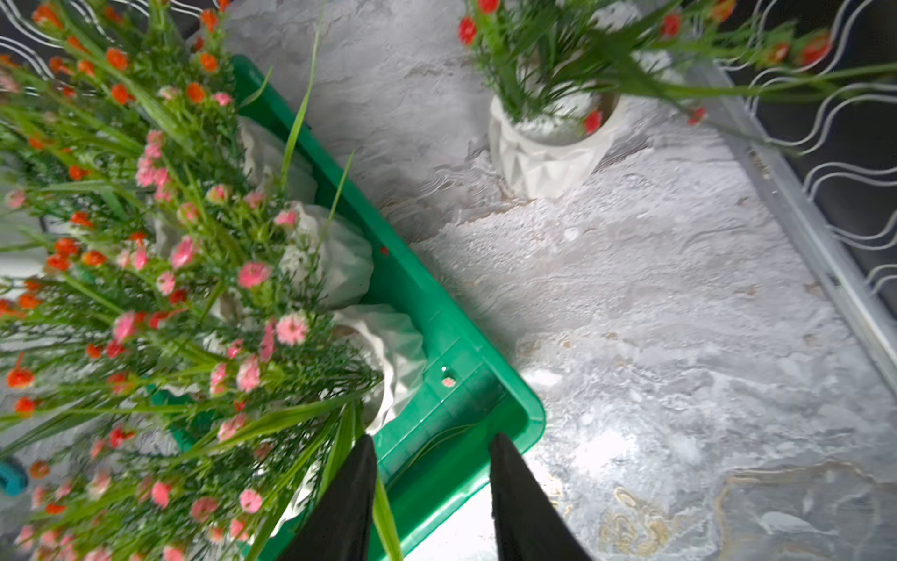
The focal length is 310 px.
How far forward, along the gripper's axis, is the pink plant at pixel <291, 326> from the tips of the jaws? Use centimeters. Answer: 2.9
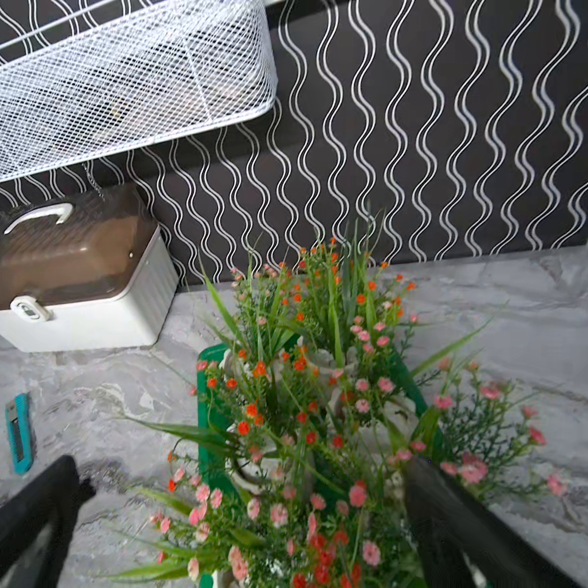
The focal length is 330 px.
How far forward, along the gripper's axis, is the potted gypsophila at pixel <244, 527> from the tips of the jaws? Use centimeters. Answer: 7.3
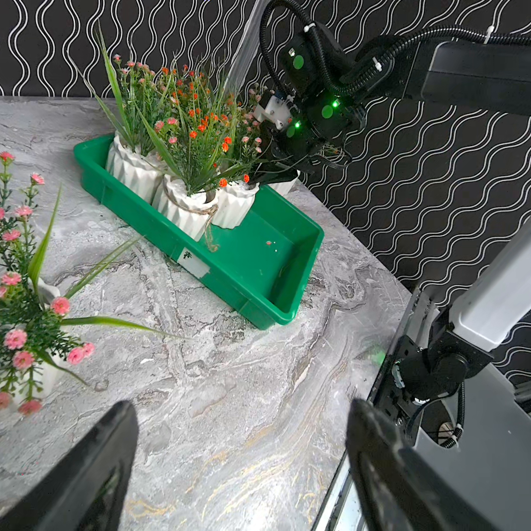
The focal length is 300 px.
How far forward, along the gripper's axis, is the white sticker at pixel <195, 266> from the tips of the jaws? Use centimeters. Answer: 30.7
